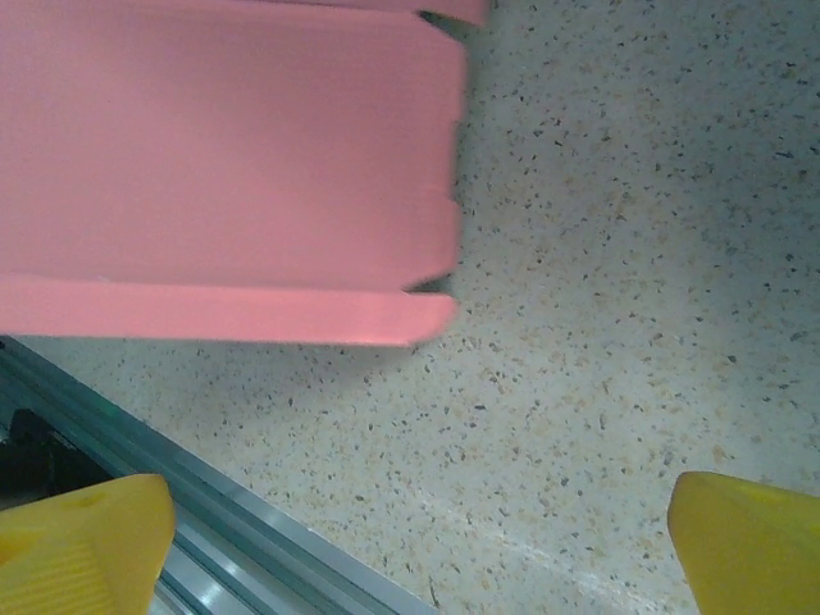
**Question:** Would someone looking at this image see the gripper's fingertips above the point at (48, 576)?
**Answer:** Yes.

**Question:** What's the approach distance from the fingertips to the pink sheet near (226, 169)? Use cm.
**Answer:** 17.9 cm.

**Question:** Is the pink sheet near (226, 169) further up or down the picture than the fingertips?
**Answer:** Up.

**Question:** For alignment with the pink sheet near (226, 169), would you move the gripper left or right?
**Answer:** Left.

